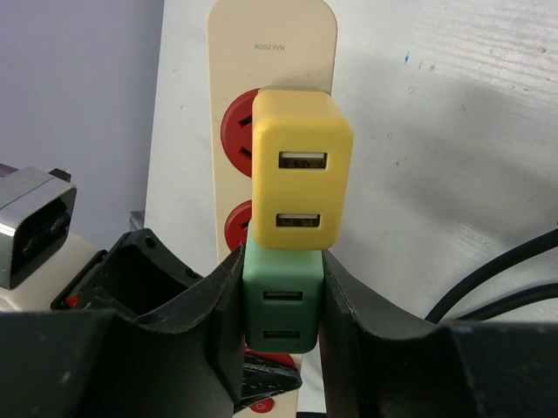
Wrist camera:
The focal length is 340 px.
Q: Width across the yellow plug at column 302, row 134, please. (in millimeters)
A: I'd estimate 26 mm.
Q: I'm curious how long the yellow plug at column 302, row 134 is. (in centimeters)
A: My estimate is 4.9 cm.
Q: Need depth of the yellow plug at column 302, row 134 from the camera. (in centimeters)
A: Roughly 8.7 cm.
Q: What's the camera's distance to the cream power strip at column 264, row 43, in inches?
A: About 4.4 in.
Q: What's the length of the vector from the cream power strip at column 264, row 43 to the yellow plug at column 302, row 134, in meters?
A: Best guess: 0.046 m.
